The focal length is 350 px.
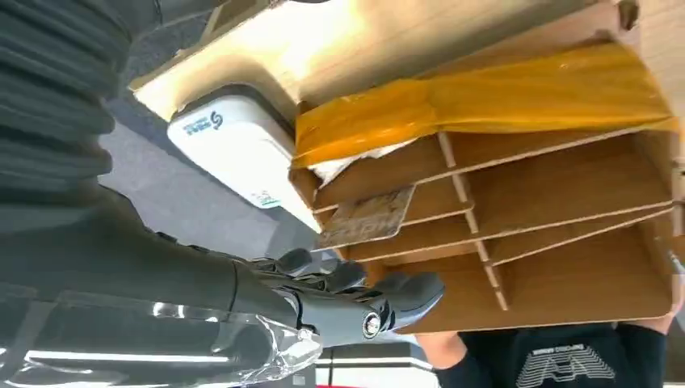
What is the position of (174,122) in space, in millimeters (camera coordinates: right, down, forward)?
(-125, -55, 258)

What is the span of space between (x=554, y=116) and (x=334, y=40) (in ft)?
0.440

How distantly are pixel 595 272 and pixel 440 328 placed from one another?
0.118m

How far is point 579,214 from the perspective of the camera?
0.645ft

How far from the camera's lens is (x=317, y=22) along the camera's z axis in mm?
210

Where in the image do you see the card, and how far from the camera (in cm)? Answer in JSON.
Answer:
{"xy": [367, 217], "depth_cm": 20.2}

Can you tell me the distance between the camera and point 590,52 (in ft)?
0.588

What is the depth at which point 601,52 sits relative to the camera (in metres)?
0.178

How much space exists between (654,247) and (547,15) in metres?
0.162

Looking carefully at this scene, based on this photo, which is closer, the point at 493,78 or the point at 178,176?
the point at 493,78

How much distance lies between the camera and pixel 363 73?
24.1cm

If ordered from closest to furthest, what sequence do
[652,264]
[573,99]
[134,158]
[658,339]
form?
[573,99]
[652,264]
[658,339]
[134,158]

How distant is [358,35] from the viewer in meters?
0.216

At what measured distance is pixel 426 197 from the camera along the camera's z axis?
0.744 feet

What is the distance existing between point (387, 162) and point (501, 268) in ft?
0.433

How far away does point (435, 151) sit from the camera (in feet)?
0.684

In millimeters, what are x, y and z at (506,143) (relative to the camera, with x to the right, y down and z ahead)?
(89, -29, 189)

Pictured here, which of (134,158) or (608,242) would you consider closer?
(608,242)
